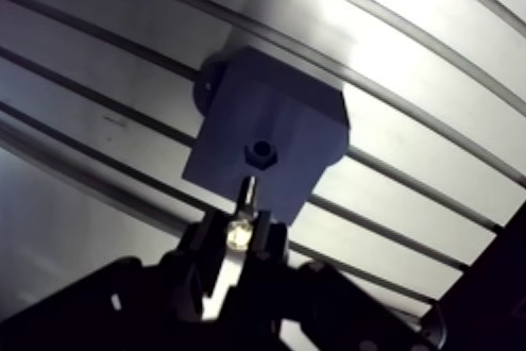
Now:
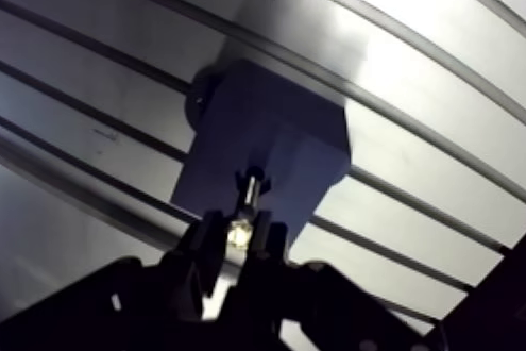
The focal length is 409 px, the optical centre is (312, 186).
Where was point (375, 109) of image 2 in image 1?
[371, 92]
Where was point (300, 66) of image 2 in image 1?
[300, 53]
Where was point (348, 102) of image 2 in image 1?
[345, 86]
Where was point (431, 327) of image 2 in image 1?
[429, 308]
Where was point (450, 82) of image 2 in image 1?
[439, 66]
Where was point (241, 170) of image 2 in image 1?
[249, 146]
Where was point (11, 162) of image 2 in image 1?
[19, 150]
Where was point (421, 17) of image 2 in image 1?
[412, 6]
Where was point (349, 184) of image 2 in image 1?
[346, 164]
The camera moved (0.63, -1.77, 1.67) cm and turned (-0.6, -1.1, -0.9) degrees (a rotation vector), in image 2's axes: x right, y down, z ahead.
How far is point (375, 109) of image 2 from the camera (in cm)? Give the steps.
In image 1: (371, 92)
Lens distortion: small
Corrected for the turn = (371, 92) rotated by (0.6, 1.1, 0.9) degrees = (381, 88)
Shift in y = 88 - 109 = -21 px
Pixels from centre = 88 - 186 = -98 px
Depth = (focal length * move down - pixels from centre * move ahead) / shift = (409 * (-1.77) - (-98) * 1.67) / (-21) = (-723.93 - (-163.66)) / (-21) = -560.27 / (-21) = 26.7 cm
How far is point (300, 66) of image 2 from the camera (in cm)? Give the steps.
In image 1: (300, 53)
Lens distortion: too large to triangulate
Depth by eye: about 25.5 cm
